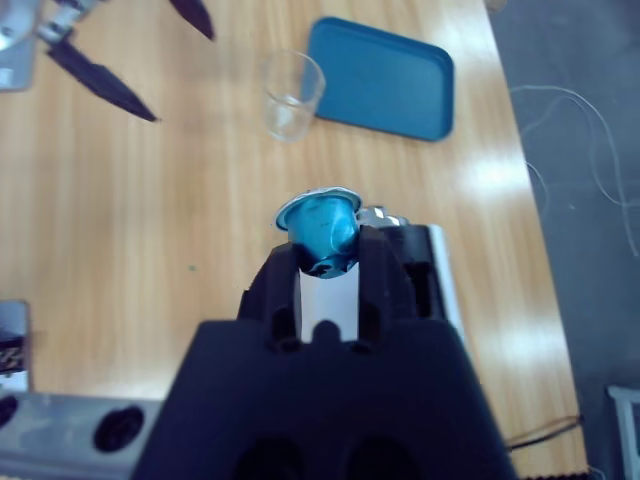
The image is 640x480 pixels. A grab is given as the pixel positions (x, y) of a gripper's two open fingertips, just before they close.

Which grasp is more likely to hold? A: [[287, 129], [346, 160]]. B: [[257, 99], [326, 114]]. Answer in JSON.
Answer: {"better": "B", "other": "finger_hits_object"}

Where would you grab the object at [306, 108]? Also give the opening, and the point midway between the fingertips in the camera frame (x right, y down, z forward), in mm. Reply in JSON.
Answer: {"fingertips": [[258, 107], [326, 94]], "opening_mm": 87, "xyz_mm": [-41, -186, 359]}

